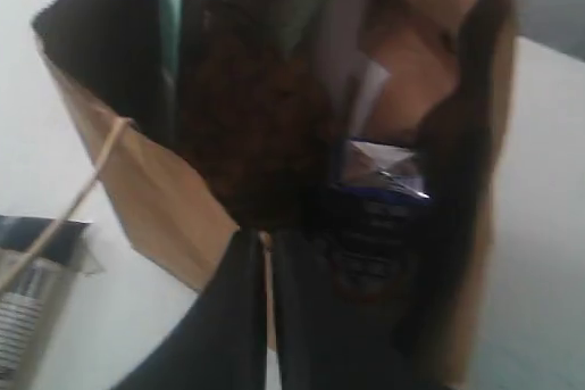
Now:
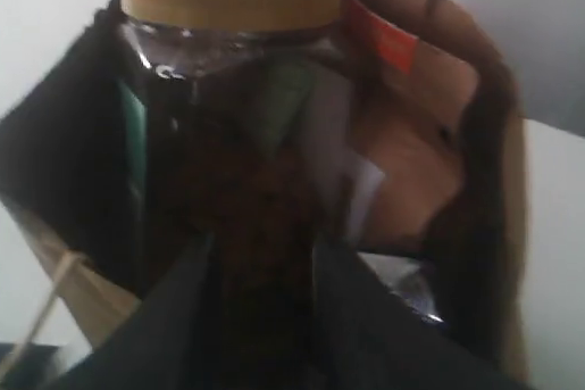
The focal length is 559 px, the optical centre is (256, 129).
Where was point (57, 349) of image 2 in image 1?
[86, 226]
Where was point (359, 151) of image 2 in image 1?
[368, 54]
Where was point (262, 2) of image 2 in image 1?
out of view
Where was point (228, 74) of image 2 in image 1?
out of view
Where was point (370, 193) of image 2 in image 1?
[375, 91]
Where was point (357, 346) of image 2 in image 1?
on the gripper
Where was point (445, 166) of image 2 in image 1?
[444, 68]
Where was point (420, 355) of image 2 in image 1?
on the gripper
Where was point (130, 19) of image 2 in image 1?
out of view
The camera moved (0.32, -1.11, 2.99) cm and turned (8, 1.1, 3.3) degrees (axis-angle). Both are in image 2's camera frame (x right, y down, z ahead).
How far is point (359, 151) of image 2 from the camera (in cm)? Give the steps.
In image 1: (368, 54)
Lens distortion: small
Without the rotation = (368, 54) rotated by (-8, -1.1, -3.3) degrees = (354, 127)
Parallax in y = 127 - 151 = -24 px
Pixels from centre = 127 - 129 = -2 px
Depth = (focal length * move down - pixels from centre * move ahead) / parallax = (559 * (-1.11) - (-2) * 2.99) / (-24) = (-620.49 - (-5.98)) / (-24) = -614.51 / (-24) = 25.6 cm
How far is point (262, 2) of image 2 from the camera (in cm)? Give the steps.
In image 1: out of view, so can't triangulate
Depth ~ 20.3 cm
